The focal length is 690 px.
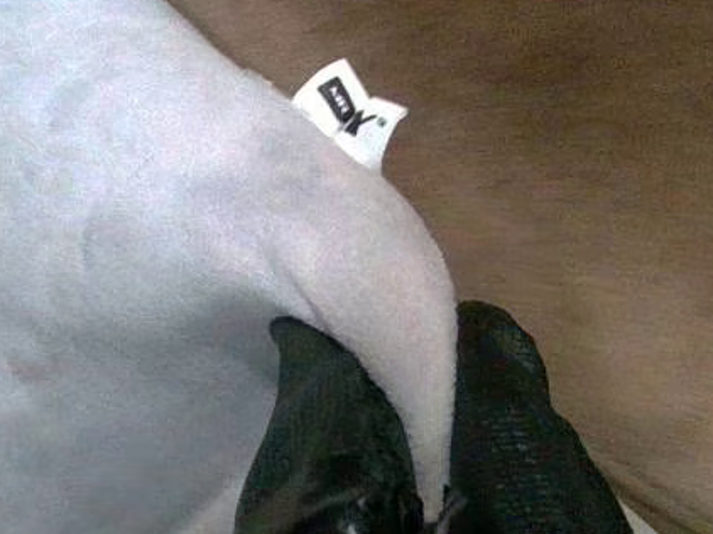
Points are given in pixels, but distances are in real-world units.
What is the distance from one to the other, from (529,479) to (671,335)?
112mm

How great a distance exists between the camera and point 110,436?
12.6 centimetres

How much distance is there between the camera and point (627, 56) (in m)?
0.17

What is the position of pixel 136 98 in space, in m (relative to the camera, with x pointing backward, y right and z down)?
(-0.115, -0.037, -0.028)

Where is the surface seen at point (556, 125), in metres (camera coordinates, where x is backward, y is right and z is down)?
(-0.164, 0.047, -0.033)

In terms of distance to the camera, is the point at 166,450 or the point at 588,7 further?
the point at 588,7

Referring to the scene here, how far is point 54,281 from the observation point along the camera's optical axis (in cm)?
12.2

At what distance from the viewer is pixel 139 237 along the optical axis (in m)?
0.10

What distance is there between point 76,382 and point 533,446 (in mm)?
93

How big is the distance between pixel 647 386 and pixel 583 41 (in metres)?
0.08

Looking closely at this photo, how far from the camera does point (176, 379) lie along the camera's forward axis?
0.11 metres

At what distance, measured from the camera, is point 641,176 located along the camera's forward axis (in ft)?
0.53

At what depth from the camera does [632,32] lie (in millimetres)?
172

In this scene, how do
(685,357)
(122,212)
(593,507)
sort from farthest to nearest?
(685,357), (122,212), (593,507)

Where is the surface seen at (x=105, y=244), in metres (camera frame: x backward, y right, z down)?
(-0.108, -0.040, -0.004)

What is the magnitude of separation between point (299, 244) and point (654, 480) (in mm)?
122

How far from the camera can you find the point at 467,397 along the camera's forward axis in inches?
2.65

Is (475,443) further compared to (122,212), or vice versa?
(122,212)

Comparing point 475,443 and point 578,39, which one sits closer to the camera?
point 475,443

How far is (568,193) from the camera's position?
16.1 centimetres

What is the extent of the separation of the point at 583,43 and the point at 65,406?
0.14m

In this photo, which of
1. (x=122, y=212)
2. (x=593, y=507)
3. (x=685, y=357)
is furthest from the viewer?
(x=685, y=357)
